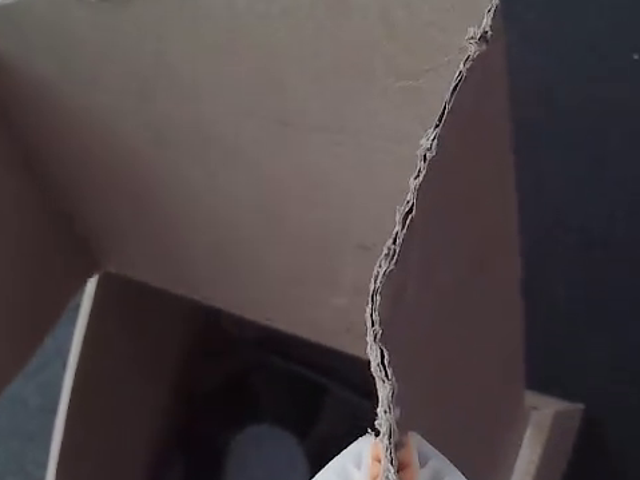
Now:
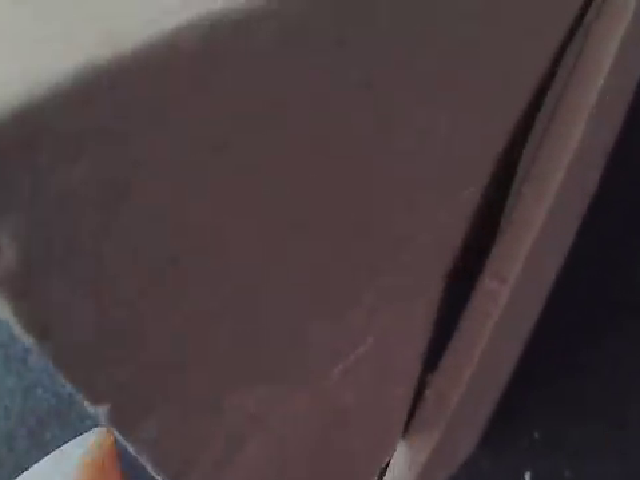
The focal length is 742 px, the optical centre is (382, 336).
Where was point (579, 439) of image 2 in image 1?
out of view
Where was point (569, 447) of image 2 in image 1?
out of view
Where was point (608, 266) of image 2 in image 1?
out of view
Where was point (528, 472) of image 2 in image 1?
out of view
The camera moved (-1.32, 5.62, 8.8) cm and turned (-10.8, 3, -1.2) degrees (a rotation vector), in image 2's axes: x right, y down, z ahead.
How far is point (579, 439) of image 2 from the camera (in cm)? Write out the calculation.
In image 1: out of view, so can't triangulate
Depth ≈ 20.6 cm
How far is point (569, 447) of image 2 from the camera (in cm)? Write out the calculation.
In image 1: out of view, so can't triangulate
Depth ≈ 20.7 cm
